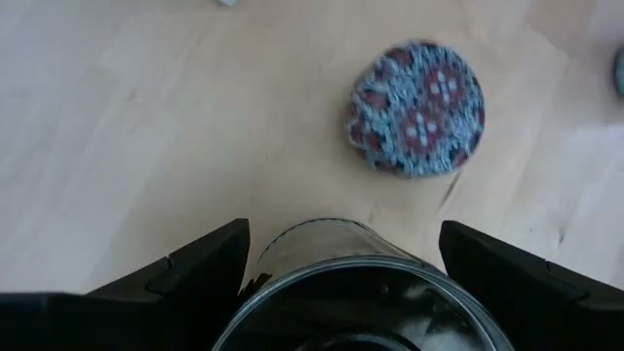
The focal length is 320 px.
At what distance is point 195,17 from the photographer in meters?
0.16

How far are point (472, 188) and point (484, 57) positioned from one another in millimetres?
85

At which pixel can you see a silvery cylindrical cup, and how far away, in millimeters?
[361, 287], 79 millimeters

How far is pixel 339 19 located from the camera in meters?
0.18

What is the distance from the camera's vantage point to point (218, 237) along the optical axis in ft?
0.29

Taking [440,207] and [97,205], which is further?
[440,207]

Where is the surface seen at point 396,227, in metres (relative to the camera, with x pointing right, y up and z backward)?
(0.046, -0.028, -0.180)

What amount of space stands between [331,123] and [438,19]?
3.87 inches

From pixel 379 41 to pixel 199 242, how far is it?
0.15m

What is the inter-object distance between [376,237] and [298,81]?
0.09 meters

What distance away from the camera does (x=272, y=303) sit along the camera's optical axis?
75 millimetres

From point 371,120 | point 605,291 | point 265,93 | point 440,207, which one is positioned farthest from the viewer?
point 440,207

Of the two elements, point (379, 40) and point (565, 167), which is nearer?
point (379, 40)

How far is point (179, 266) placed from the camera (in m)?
0.07

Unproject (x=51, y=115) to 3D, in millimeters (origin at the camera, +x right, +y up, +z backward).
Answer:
(-120, 29, -142)

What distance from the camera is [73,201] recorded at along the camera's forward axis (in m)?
0.14

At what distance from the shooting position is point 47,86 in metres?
0.14

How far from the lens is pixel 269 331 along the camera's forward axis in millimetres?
75
